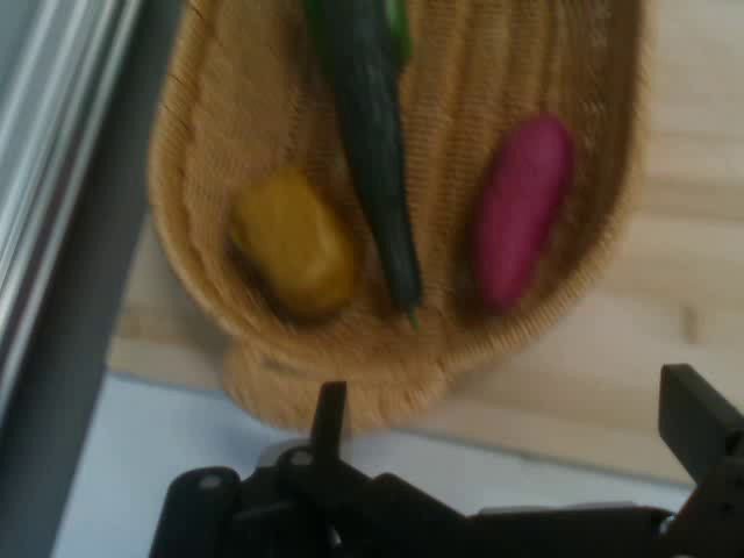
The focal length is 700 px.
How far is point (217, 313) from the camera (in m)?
0.358
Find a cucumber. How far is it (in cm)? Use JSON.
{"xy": [372, 140], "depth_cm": 36.1}
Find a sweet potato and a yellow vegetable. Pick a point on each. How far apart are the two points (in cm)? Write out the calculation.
Sweet potato: at (522, 209), depth ≈ 36.1 cm
Yellow vegetable: at (293, 243), depth ≈ 37.5 cm
Offset across the image ≈ 12.0 cm
Depth offset = 37.5 − 36.1 = 1.4 cm
Straight-line distance = √(offset across the image² + depth offset²) = √(12.0² + 1.4²) = 12.1 cm
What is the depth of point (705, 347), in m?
0.371
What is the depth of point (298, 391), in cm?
35.9
